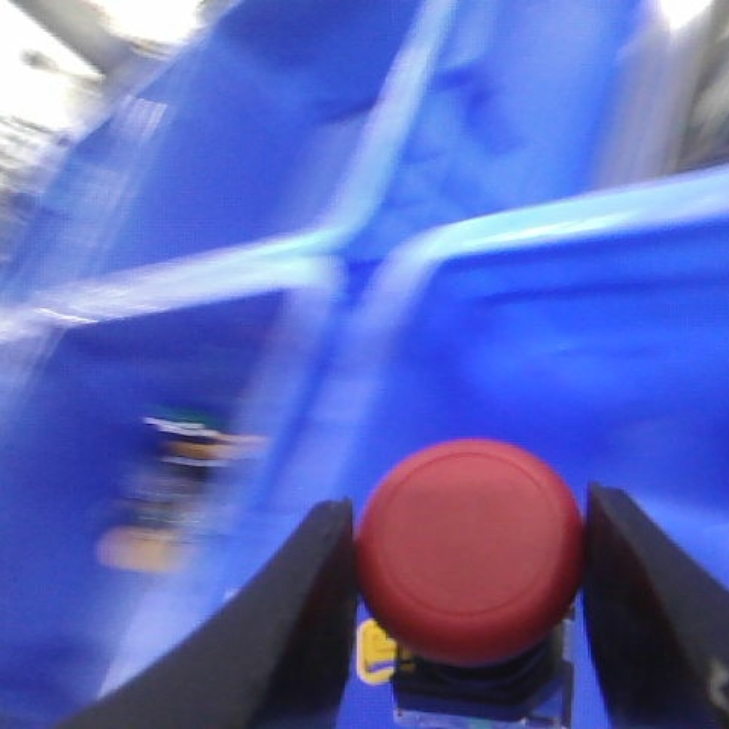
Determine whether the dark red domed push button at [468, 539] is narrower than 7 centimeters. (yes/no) Yes.
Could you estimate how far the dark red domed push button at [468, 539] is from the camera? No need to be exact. It's about 0.11 meters away.
